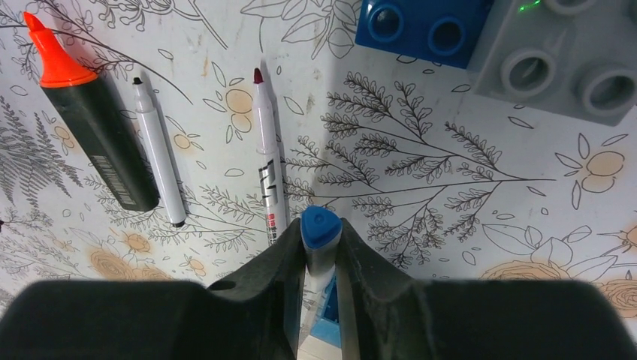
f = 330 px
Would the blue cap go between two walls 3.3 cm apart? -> Yep
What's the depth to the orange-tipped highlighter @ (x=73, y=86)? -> 13.7 cm
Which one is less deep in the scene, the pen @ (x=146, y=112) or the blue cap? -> The blue cap
